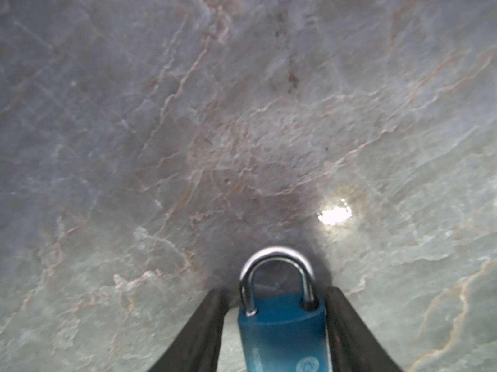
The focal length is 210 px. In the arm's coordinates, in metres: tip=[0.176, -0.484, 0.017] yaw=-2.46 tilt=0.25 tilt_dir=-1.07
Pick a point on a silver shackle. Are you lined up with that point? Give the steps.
Silver shackle: at (275, 257)
Spot straight below the gripper: (269, 304)
Gap right in the picture ~ 0.003 m
Gap up in the picture ~ 0.021 m
Picture right, in the arm's axes = (cos(yaw), sin(yaw)) = (cos(-2.46), sin(-2.46)) = (-0.777, -0.630)
Picture up, in the arm's axes = (-sin(yaw), cos(yaw)) = (0.630, -0.777)
Move = gap right * picture right + gap up * picture up = 0.003 * (-0.777, -0.630) + 0.021 * (0.630, -0.777) = (0.011, -0.018) m
Goal = tip + move = (0.176, -0.484) + (0.011, -0.018) = (0.187, -0.502) m
Distance to move = sqrt(0.011**2 + (-0.018)**2) = 0.021 m
Lined up (within 0.02 m)? 0.021 >= 0.02, so no
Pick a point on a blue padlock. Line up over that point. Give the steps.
Blue padlock: at (282, 335)
Spot straight below the gripper: (269, 304)
Gap right in the picture ~ 0.005 m
Gap up in the picture ~ -0.005 m
Picture right, in the arm's axes = (cos(yaw), sin(yaw)) = (cos(-2.46), sin(-2.46)) = (-0.777, -0.630)
Picture up, in the arm's axes = (-sin(yaw), cos(yaw)) = (0.630, -0.777)
Move = gap right * picture right + gap up * picture up = 0.005 * (-0.777, -0.630) + (-0.005) * (0.630, -0.777) = (-0.007, 0.001) m
Goal = tip + move = (0.176, -0.484) + (-0.007, 0.001) = (0.169, -0.483) m
Distance to move = sqrt((-0.007)**2 + 0.001**2) = 0.007 m
Lined up before moving (within 0.02 m)? 0.007 < 0.02, so yes
